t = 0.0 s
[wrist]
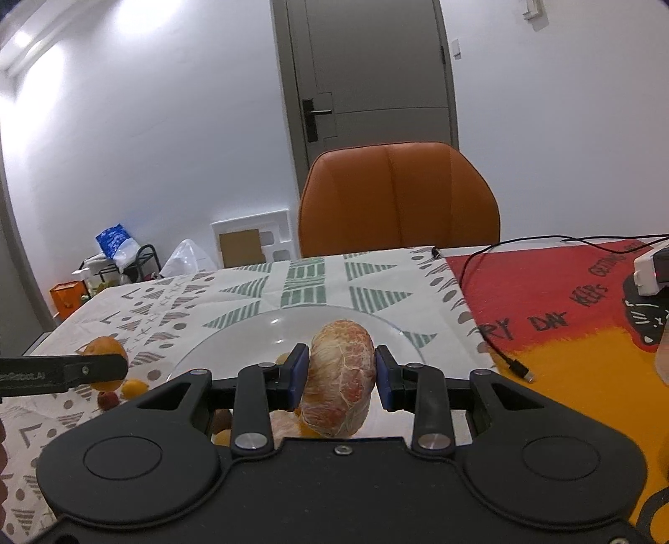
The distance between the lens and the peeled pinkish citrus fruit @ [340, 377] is 0.116 meters.
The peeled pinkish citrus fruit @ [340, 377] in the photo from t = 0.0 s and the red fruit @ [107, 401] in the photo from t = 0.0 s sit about 0.275 meters from each other.
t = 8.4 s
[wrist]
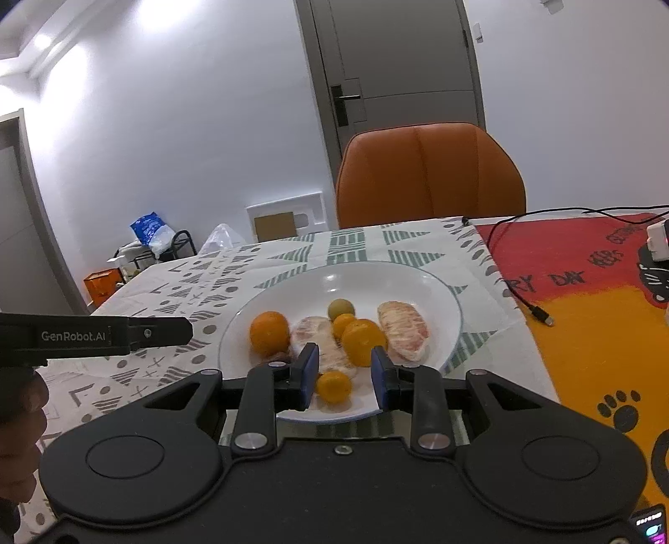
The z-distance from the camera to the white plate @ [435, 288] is 0.276 meters.
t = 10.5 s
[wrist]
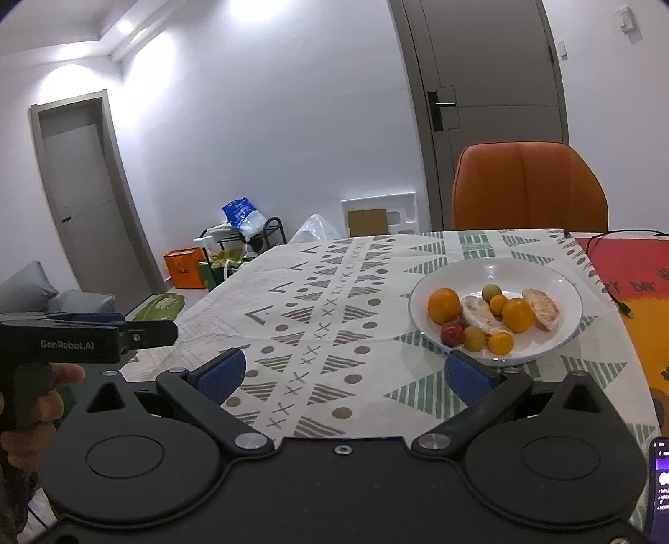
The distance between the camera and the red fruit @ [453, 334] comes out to 0.298 meters.
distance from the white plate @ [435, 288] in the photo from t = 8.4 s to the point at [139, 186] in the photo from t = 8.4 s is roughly 2.194 meters
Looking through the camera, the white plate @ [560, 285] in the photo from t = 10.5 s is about 0.317 meters away.
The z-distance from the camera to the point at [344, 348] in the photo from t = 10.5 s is 0.365 meters.
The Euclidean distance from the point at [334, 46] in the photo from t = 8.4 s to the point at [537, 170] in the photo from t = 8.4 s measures 1.178 meters.
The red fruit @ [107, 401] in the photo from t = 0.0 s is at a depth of 0.228 meters.
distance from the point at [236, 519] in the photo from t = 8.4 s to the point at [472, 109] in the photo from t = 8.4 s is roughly 1.819 meters
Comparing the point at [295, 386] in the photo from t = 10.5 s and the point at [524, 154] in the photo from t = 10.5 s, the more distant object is the point at [524, 154] in the photo from t = 10.5 s.
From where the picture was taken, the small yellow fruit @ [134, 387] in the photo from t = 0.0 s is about 0.241 meters away.
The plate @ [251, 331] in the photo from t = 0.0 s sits 0.286 meters from the camera.
